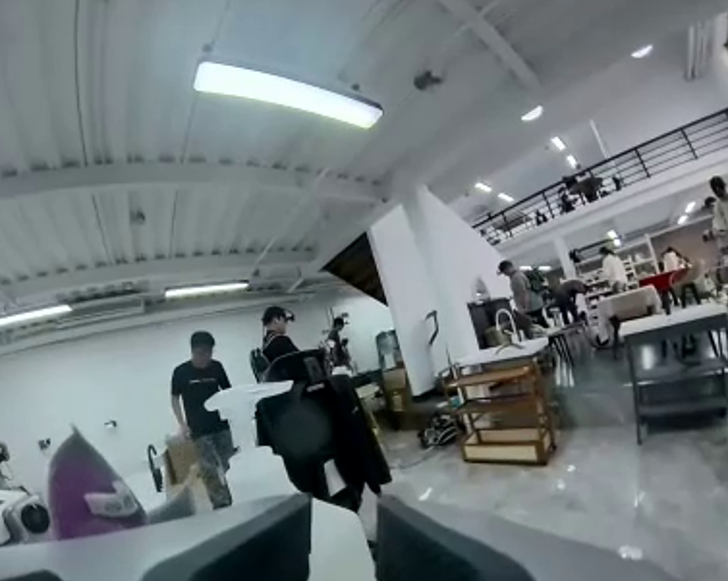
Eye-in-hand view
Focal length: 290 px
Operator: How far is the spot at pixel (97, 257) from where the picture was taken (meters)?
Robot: 2.69 meters.
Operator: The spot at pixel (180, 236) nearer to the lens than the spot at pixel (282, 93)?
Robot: No.
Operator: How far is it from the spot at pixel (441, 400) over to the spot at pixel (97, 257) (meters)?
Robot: 4.40 meters.
